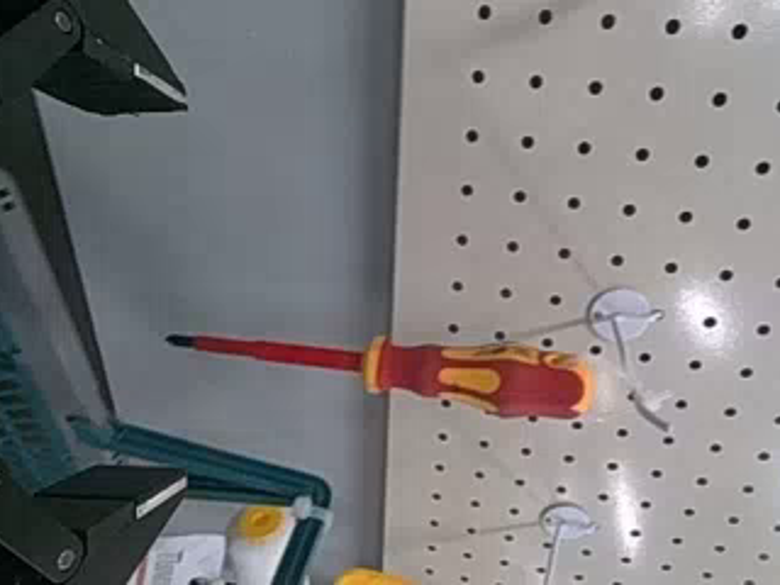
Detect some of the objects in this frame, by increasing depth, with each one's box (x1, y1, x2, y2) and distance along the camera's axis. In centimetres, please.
- red yellow screwdriver: [166, 334, 595, 419], 22.2 cm
- yellow plastic object: [363, 336, 388, 395], 23.3 cm
- white plastic hook: [587, 288, 663, 341], 30.2 cm
- yellow plastic object: [236, 507, 285, 544], 31.0 cm
- white plastic hook: [539, 502, 600, 585], 37.9 cm

